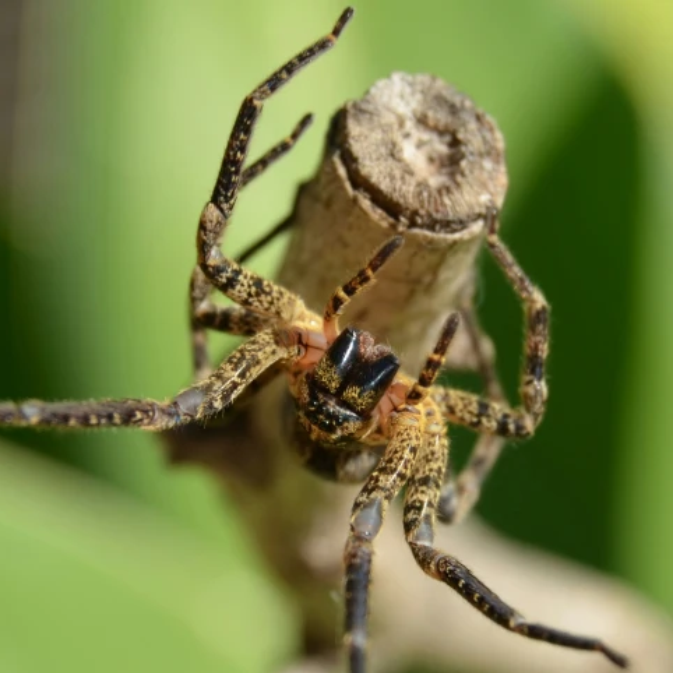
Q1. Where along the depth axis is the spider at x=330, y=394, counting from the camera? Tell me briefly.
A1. Looks like 10.7cm.

